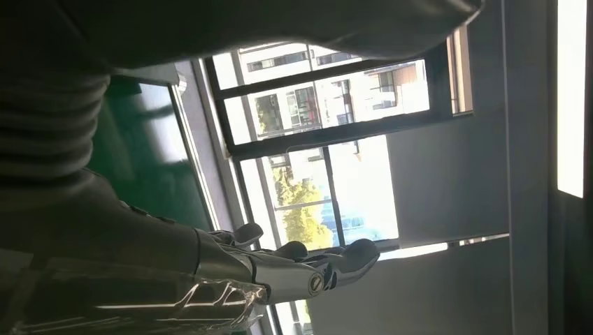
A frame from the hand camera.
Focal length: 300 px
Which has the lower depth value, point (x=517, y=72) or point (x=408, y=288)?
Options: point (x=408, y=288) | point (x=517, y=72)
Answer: point (x=517, y=72)
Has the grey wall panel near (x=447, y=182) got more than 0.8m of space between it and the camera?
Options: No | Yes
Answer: Yes
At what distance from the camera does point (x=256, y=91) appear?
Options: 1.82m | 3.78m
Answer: 1.82m
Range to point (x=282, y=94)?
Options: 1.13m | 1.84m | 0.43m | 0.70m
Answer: 1.84m
